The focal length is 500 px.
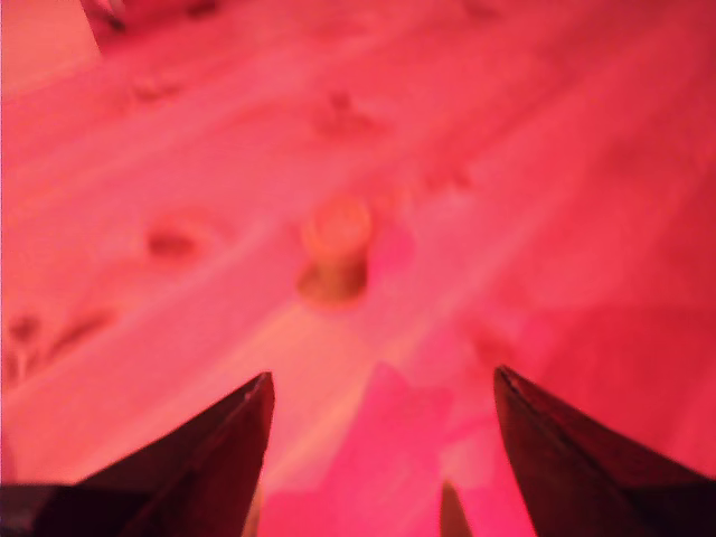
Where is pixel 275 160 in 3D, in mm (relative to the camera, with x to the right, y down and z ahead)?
(-48, -63, 283)

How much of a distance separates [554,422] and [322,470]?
0.309ft

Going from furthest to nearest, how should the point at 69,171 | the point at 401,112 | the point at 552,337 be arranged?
the point at 401,112 → the point at 69,171 → the point at 552,337

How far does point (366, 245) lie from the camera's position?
0.195 metres

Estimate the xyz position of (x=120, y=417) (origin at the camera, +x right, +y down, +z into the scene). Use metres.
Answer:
(-0.085, 0.051, 0.180)

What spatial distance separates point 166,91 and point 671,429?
33.6 cm

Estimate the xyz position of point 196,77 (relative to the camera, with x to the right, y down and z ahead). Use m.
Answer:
(-0.114, -0.135, 0.350)

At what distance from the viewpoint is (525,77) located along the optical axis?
1.115 feet

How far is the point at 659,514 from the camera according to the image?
0.208 feet

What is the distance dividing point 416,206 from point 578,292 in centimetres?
8.6

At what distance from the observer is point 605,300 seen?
0.212 metres

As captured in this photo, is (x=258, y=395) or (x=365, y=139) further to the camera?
(x=365, y=139)

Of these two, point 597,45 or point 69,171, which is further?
point 597,45

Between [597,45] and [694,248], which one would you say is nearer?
[694,248]

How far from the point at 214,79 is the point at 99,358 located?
0.224 m

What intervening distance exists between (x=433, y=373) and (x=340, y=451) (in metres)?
0.045

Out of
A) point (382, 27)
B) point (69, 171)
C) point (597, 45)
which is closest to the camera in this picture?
point (69, 171)

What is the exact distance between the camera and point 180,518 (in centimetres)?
8.1

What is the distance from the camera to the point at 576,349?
19.6 centimetres

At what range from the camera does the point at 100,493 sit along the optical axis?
62 millimetres

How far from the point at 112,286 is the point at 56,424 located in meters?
0.064

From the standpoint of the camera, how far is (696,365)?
0.190 metres

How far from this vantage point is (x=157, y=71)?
358mm
